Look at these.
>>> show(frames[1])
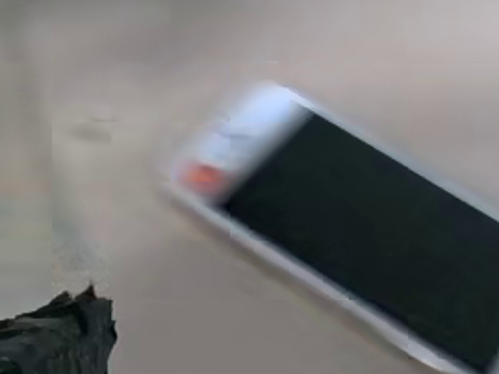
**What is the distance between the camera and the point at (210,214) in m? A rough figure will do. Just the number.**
0.20

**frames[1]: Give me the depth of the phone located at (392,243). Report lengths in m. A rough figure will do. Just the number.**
0.19

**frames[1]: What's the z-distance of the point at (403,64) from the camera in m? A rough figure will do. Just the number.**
0.24

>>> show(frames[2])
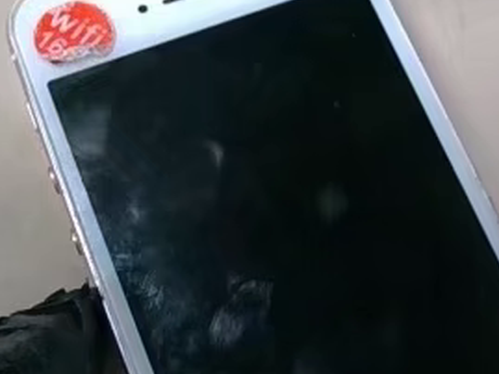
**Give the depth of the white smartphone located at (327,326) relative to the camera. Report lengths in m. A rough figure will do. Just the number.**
0.10

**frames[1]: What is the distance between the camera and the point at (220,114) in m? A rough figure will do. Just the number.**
0.22

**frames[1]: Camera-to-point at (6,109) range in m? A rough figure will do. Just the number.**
0.22

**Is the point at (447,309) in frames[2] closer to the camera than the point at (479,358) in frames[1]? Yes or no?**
Yes

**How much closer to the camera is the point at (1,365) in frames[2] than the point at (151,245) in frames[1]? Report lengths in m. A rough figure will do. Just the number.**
0.12

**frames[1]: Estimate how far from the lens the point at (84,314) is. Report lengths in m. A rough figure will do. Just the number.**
0.10

